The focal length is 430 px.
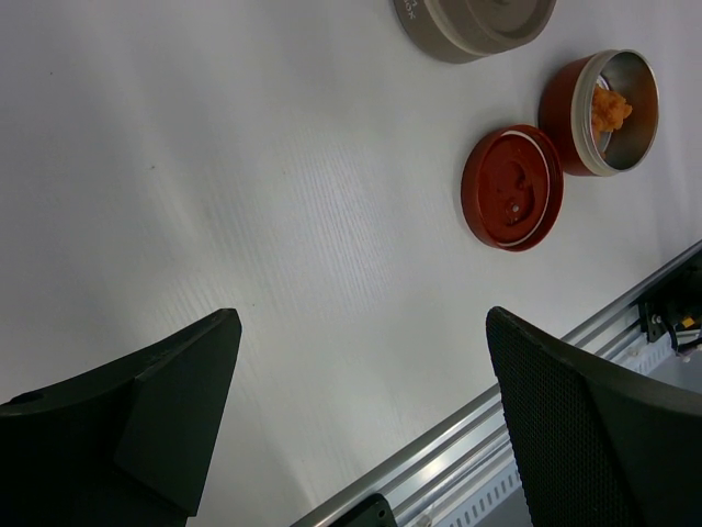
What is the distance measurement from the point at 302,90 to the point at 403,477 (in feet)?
1.15

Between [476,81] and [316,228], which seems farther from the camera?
[476,81]

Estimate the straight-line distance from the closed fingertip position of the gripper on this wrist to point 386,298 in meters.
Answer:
0.22

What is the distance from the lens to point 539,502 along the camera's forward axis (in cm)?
10.5

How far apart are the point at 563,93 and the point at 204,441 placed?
1.355 feet

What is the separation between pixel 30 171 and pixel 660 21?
24.84 inches

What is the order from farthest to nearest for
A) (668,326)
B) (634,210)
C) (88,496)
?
(668,326) → (634,210) → (88,496)

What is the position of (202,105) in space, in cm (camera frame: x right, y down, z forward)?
(-10.0, -10.3, 27.7)

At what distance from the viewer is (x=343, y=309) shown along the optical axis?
0.35 m

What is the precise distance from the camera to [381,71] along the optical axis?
334mm

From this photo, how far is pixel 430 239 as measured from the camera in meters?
0.38

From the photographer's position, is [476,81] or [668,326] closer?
[476,81]

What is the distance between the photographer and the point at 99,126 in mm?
252

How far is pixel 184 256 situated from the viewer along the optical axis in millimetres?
286

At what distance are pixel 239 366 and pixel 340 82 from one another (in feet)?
0.73

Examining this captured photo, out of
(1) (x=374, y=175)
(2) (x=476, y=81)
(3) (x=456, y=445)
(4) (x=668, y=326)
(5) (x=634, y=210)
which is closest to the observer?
(1) (x=374, y=175)

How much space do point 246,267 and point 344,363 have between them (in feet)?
0.39

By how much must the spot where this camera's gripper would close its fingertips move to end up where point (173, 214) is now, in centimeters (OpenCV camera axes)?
(-12.0, -5.1, 12.9)

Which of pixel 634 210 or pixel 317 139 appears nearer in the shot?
pixel 317 139

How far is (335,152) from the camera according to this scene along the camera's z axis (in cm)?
32.5

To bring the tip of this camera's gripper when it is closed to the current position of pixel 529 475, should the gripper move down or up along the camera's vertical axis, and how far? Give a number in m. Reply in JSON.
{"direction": "down", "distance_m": 0.036}

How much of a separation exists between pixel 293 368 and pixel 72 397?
0.880 feet

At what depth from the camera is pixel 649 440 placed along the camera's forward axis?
0.208ft

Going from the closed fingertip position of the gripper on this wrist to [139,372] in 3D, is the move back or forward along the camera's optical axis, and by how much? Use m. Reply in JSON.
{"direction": "back", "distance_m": 0.060}

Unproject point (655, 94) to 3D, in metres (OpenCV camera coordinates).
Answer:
(0.292, -0.166, 0.415)

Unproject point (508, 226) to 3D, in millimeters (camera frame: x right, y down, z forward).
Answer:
(146, -36, 411)

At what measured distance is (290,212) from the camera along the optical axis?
315mm
